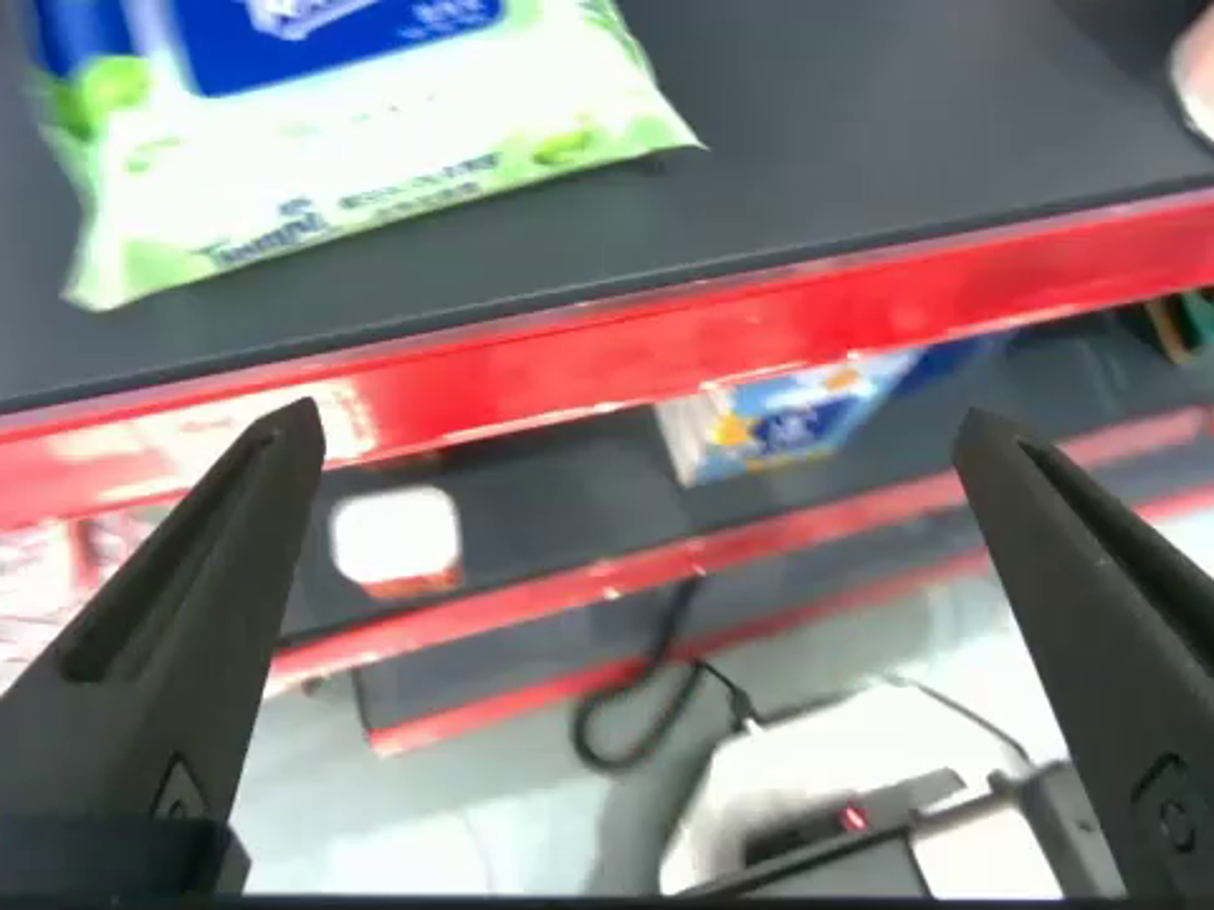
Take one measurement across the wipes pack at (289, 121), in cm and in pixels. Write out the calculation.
True size ≈ 18.6 cm
Endpoints: (58, 156), (649, 68)
Size in the image = sqrt((649 - 58)^2 + (156 - 68)^2) = 598 px
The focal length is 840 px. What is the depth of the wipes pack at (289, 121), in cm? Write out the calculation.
Distance from the camera = focal length * true size / size in the image = 840 * 18.6 / 598 = 26.1 cm
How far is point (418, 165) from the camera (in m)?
0.257
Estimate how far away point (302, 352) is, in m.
0.272
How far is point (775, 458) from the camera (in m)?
0.683
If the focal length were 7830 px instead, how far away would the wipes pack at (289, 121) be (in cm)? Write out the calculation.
Distance from the camera = focal length * true size / size in the image = 7830 * 18.6 / 598 = 243.5 cm
